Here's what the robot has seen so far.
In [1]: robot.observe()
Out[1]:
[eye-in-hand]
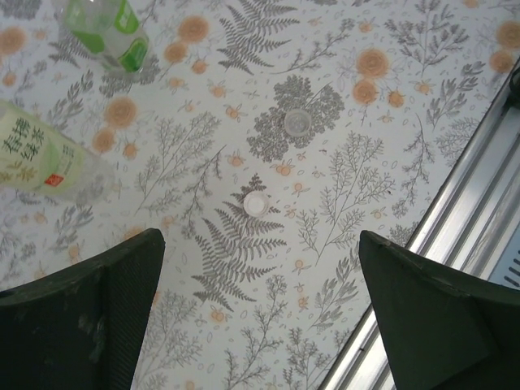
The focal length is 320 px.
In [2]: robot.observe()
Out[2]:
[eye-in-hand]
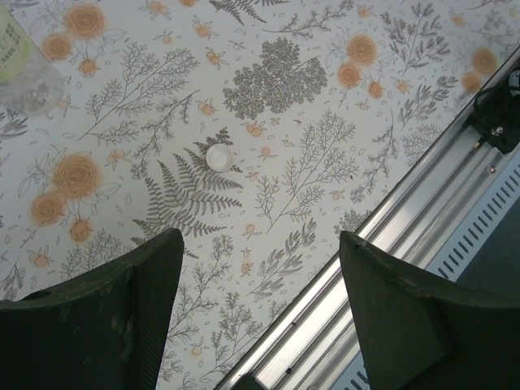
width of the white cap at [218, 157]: 2.8 centimeters.
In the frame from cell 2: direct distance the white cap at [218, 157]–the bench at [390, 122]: 22.0 centimeters.
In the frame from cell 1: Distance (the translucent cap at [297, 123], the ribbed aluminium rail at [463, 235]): 23.1 centimeters.
